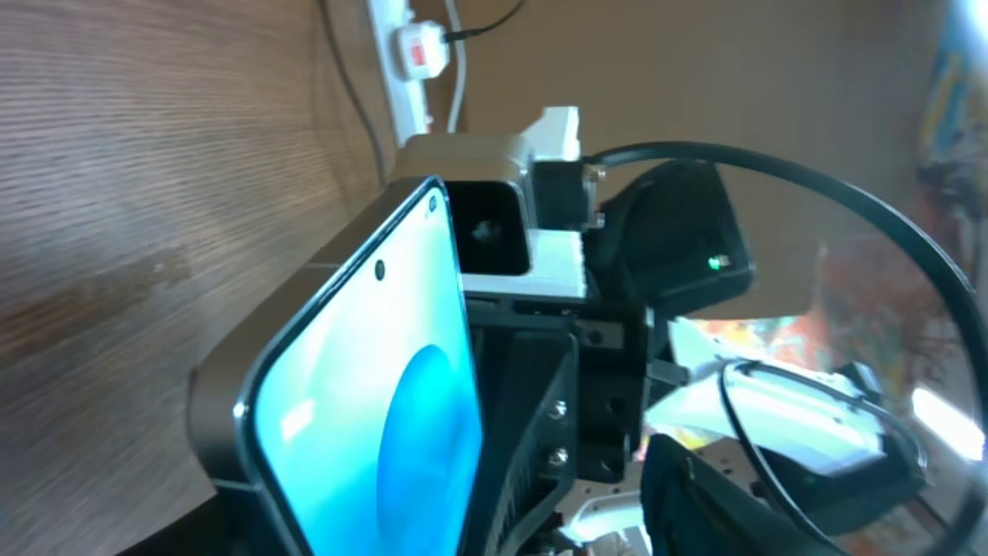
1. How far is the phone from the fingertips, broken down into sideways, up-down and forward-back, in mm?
17 millimetres to the left, 19 millimetres up and 6 millimetres back
